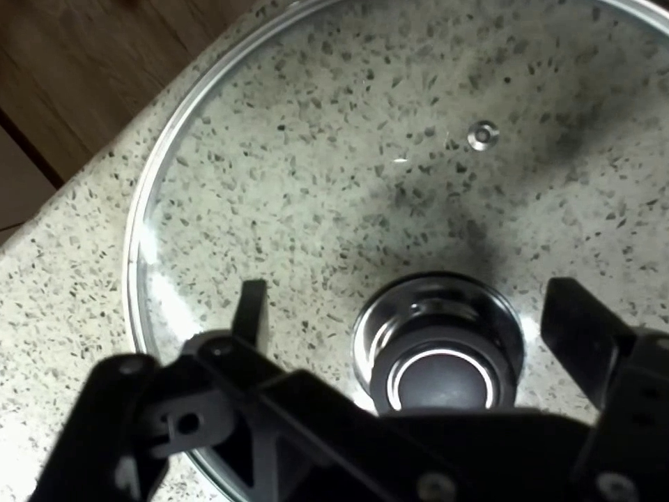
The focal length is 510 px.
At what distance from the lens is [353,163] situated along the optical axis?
204 millimetres

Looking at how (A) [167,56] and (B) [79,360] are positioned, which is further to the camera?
(A) [167,56]

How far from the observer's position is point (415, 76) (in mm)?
192

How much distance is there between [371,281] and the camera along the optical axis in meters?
0.217

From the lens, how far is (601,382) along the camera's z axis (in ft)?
0.439

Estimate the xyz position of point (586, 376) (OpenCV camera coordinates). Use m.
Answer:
(0.068, 0.034, 0.141)

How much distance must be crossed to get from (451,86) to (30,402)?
254 millimetres

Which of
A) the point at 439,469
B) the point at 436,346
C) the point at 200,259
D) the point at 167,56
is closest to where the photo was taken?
the point at 439,469

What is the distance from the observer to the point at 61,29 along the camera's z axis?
105.5 centimetres

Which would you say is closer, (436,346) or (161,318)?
(436,346)

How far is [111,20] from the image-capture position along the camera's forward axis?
1039 mm

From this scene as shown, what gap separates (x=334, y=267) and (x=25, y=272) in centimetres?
14.9

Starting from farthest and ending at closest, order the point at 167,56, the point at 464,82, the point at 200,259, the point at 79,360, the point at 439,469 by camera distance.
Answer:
the point at 167,56, the point at 79,360, the point at 200,259, the point at 464,82, the point at 439,469

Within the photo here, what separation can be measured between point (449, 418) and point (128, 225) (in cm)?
17.6

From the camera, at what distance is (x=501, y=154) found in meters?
0.196

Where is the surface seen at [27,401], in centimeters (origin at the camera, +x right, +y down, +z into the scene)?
(-16.0, 7.8, 25.9)

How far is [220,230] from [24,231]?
9.9 cm

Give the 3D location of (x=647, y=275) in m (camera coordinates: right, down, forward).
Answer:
(0.120, 0.009, 0.202)

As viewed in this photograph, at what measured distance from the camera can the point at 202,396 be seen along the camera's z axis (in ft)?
0.361

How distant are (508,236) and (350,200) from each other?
0.064 metres

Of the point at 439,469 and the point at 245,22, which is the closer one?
the point at 439,469

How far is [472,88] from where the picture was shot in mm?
191

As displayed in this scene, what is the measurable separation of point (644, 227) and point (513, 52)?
0.082 metres
